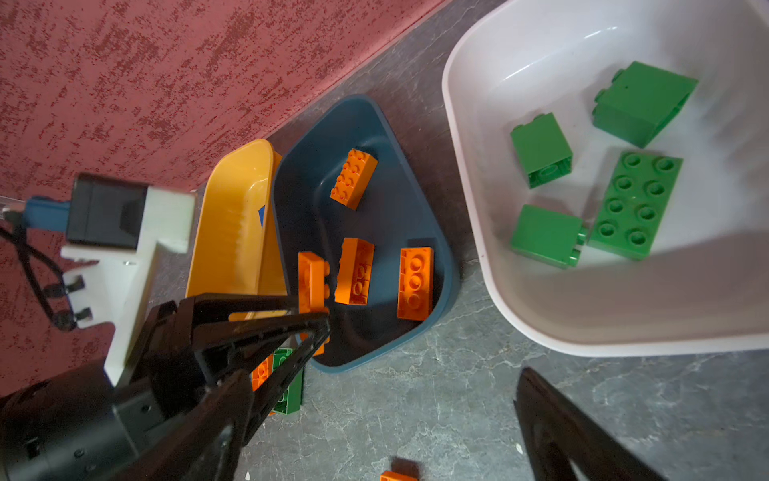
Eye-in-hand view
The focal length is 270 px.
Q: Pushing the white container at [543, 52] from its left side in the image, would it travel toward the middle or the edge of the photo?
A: The edge.
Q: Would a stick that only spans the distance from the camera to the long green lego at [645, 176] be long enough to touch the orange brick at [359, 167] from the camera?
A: No.
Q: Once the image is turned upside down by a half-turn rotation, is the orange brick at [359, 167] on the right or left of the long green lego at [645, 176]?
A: Right.
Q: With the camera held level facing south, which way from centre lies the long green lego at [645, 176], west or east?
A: West.
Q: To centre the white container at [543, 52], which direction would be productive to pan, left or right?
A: Right.
